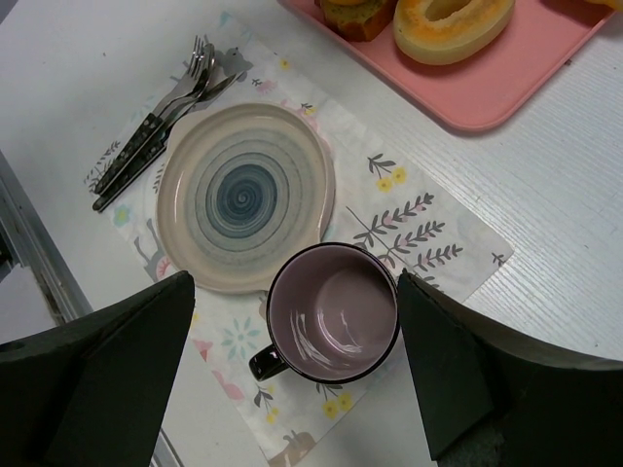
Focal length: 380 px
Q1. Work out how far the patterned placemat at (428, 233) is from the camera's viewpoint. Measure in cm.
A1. 31.1 cm

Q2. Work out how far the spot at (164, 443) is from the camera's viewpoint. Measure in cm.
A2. 36.2 cm

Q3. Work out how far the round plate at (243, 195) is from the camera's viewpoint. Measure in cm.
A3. 37.1 cm

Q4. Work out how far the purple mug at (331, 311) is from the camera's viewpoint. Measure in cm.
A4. 32.1 cm

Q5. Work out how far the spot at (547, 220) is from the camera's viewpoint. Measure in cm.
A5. 28.4 cm

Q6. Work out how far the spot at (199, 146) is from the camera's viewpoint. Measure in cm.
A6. 39.7 cm

